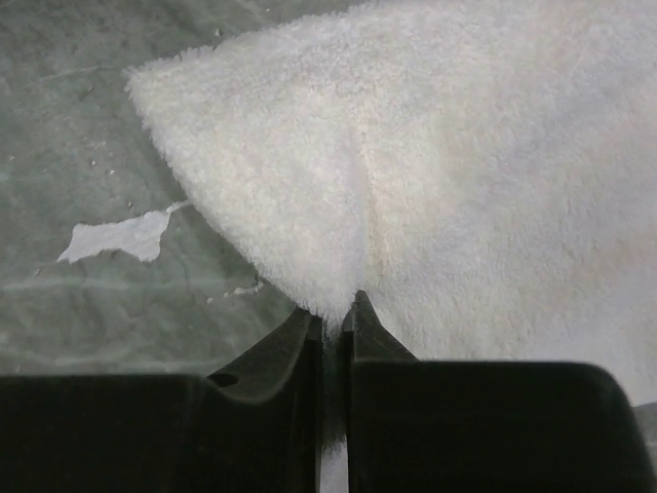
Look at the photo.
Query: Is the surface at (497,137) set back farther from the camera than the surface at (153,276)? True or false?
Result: false
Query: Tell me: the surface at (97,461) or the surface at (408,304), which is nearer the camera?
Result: surface at (97,461)
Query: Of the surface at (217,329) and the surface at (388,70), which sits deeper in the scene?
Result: surface at (217,329)
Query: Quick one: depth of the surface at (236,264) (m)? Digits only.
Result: 0.158
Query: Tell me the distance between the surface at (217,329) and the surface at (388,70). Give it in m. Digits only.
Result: 0.105
